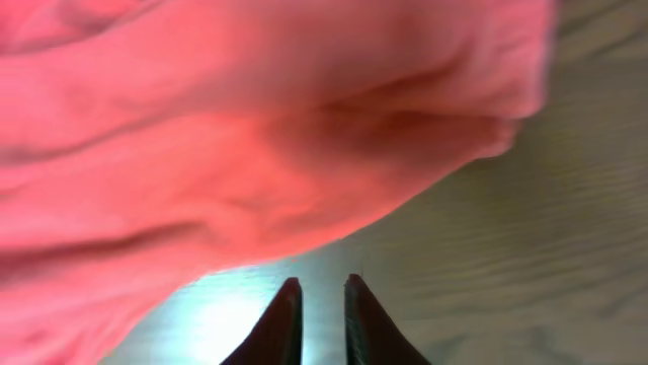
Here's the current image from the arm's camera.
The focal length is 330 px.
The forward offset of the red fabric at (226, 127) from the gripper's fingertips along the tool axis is 12.8 cm.
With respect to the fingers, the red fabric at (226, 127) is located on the left.
